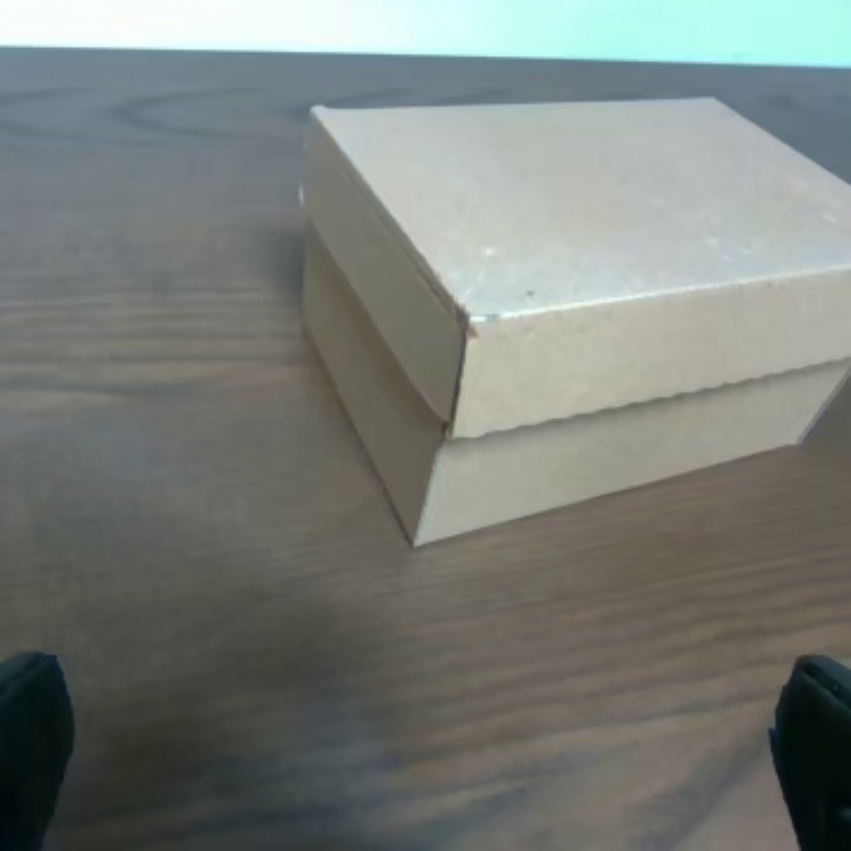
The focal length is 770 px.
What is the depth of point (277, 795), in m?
0.210
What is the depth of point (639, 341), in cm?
22.8
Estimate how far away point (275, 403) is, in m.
0.314
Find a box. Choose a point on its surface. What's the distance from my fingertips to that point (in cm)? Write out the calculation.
Where the fingertips would meet: at (409, 698), depth ≈ 9.5 cm
Box: at (608, 284), depth ≈ 21.9 cm
Forward = object depth - fingertip depth = 21.9 - 9.5 = 12.4 cm
Right of the fingertips ≈ 5.6 cm
Down from the fingertips ≈ -7.4 cm
Distance = sqrt(forward^2 + right^2 + down^2) = sqrt(12.4^2 + 5.6^2 + (-7.4)^2) = 15.5 cm
